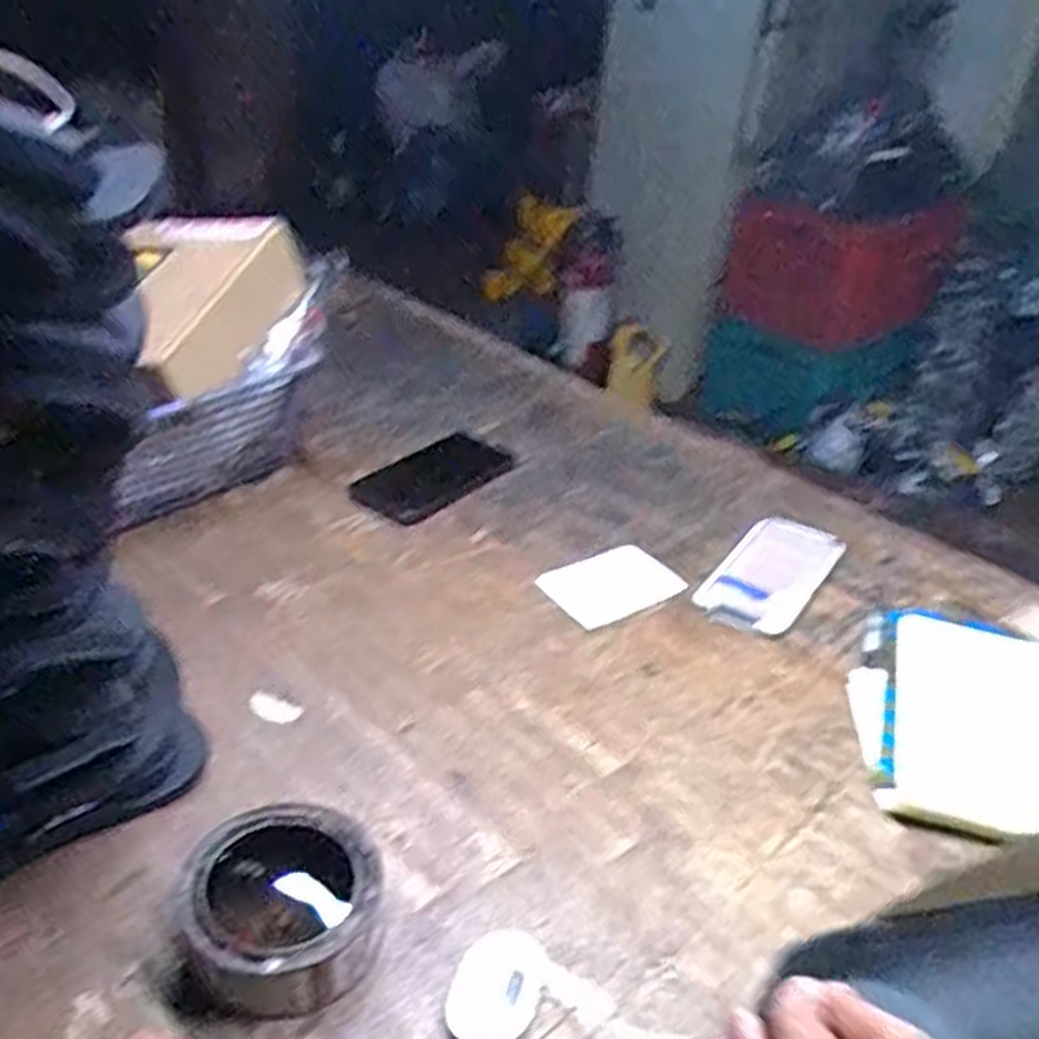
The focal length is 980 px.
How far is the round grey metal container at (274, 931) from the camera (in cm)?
53.1
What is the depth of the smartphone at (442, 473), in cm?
97.5
